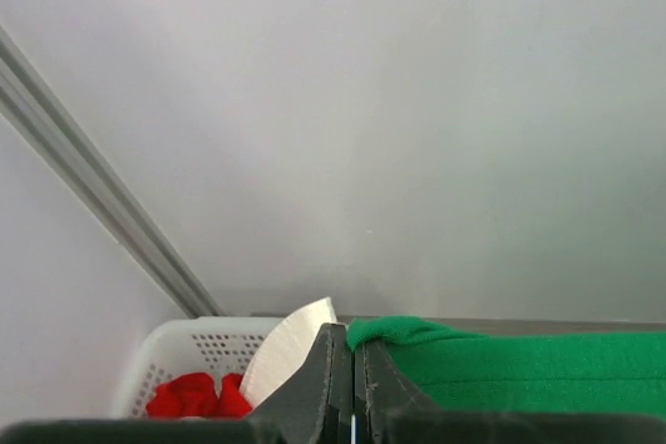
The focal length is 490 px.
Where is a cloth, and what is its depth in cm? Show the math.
Pixel: (187, 395)
Opposite edges: (154, 396), (241, 394)
Apparent size = √((241 - 154)² + (396 - 394)²) = 87 px
Physical size ≈ 9.2 cm
Depth = focal length × physical size / apparent size = 490 × 9.2 / 87 = 51.8 cm
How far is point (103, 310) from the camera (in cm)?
50.1
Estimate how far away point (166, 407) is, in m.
0.52
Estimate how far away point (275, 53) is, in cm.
34.6
